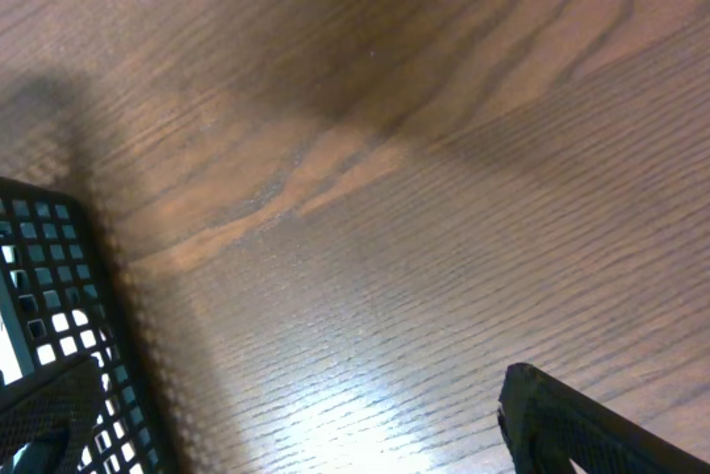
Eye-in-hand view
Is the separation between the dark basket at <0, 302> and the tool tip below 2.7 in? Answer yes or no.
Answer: no
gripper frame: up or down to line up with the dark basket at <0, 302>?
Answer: down
